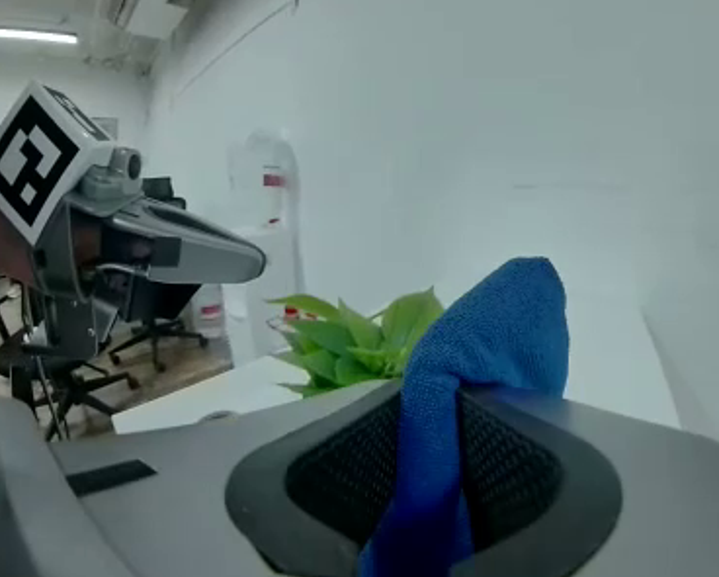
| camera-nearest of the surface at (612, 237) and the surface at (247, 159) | the surface at (612, 237) |
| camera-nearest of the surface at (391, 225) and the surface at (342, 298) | the surface at (391, 225) |
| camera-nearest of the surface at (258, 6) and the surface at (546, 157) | the surface at (546, 157) |
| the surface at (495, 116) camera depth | 70.0 cm |
